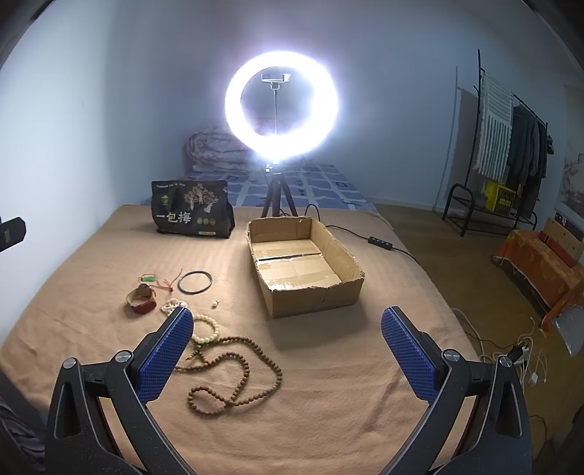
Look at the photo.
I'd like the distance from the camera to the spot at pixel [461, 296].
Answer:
84.7 cm
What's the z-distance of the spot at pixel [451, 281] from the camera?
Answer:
95.6 cm
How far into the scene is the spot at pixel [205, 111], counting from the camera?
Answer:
138.1 cm
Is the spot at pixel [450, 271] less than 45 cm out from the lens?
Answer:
No
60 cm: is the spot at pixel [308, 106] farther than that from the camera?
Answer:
No
